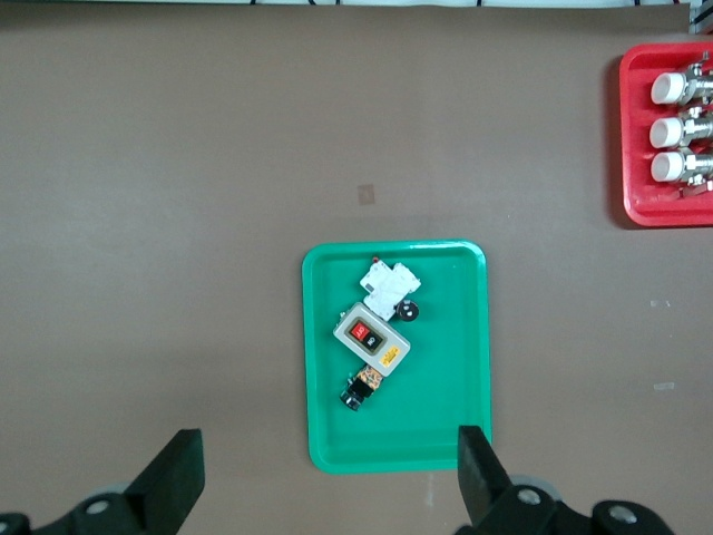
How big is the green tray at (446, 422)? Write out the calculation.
Actual size ≈ 33.1 cm
Opposite edges: (393, 241), (401, 470)
Size in the image = √((401 − 393)² + (470 − 241)²) = 229 px
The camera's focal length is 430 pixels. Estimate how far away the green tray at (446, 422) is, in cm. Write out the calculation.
Distance from the camera = focal length × actual size ÷ size in the image = 430 × 33.1 ÷ 229 = 62.2 cm
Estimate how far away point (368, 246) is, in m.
0.619
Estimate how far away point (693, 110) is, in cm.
62.0
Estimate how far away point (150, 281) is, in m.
0.637
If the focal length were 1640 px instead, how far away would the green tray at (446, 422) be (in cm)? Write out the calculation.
Distance from the camera = focal length × actual size ÷ size in the image = 1640 × 33.1 ÷ 229 = 237.0 cm
